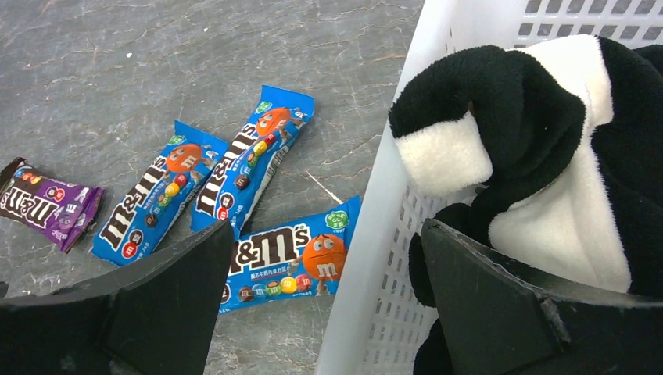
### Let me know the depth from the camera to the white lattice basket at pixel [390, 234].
0.142 m

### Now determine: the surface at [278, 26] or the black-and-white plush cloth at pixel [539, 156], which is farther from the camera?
the surface at [278, 26]

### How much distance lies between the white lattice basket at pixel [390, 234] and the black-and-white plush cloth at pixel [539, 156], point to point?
0.077 m

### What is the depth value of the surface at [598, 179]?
0.137 m

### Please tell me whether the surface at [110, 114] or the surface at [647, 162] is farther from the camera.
the surface at [110, 114]

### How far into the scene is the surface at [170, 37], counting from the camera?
0.376 m

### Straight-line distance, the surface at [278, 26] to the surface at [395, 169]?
0.262 m

